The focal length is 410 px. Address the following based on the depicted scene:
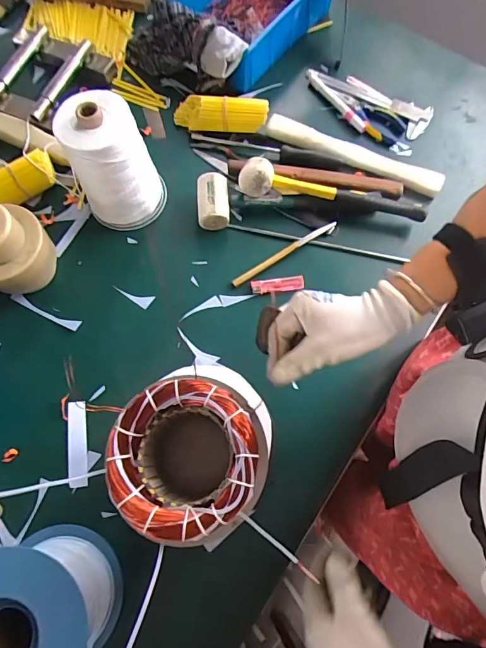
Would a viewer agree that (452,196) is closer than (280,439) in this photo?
No

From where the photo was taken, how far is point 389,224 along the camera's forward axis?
668 mm

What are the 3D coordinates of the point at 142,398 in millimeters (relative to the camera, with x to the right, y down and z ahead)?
(-93, 69, 378)

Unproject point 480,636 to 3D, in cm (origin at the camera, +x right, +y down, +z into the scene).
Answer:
(21.6, 28.4, 37.2)

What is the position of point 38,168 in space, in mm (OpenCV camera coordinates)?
(-321, -244, 643)

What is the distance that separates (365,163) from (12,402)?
65.0 cm

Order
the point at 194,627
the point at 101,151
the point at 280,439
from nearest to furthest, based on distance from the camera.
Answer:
the point at 101,151
the point at 280,439
the point at 194,627

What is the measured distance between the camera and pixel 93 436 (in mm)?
549

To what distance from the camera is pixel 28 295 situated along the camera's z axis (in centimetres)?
61.8

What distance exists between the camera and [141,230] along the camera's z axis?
655 mm

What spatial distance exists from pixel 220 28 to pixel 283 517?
2.423 feet

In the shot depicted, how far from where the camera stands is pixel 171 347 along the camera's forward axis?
1.931 feet

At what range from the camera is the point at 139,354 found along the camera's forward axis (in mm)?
587

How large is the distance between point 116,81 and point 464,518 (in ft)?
2.752

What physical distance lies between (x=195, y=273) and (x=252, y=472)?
348mm

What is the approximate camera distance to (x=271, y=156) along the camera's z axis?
69.6cm

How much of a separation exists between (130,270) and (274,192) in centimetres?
25.6

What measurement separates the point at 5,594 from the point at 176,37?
81.1 centimetres

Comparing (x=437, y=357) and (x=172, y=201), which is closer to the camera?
(x=437, y=357)

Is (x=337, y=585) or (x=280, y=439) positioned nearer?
(x=337, y=585)

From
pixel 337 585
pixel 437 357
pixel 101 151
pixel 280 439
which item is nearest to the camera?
pixel 337 585

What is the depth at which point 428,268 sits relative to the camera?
34.8cm

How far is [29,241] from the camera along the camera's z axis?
0.552 m
